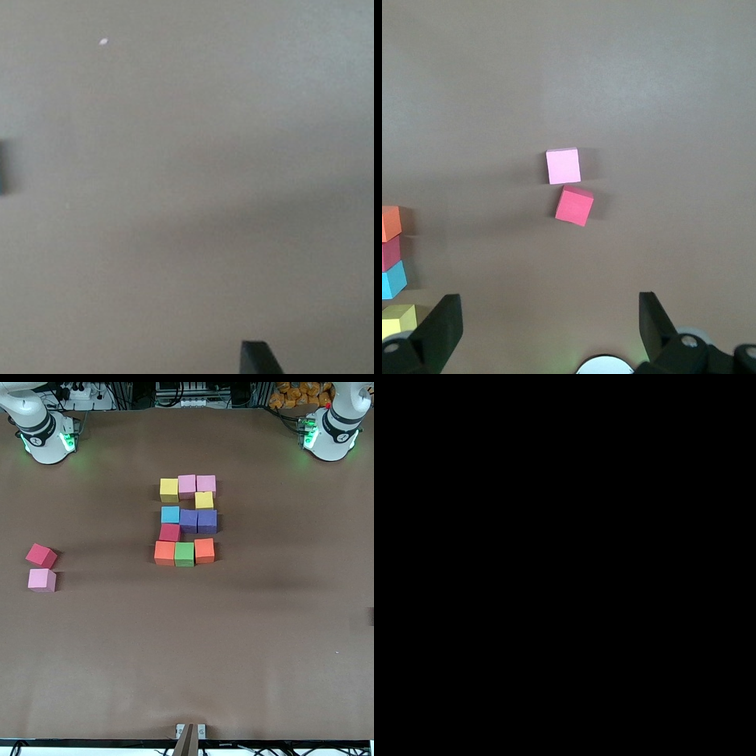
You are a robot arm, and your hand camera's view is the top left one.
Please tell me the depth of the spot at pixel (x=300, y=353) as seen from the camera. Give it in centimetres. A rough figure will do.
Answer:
61 centimetres
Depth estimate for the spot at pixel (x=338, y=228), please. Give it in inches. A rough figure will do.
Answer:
24 inches
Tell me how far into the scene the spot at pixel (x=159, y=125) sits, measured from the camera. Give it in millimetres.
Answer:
558 millimetres
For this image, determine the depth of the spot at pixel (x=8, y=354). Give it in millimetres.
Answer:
551 millimetres
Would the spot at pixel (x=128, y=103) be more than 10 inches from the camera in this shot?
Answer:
Yep
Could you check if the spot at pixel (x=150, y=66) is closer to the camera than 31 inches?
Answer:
Yep
